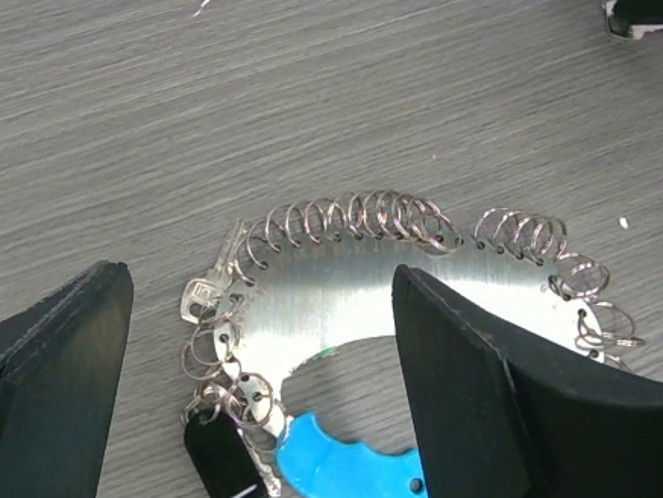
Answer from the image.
Put a dot at the midpoint of the blue plastic segment at (342,477) and the black-tagged key at (234,485): is the blue plastic segment at (342,477) to the dot's left or right?
right
Would a robot be mistaken if it reported that the blue plastic segment at (342,477) appears right of the black-tagged key at (234,485) in the camera image?
no
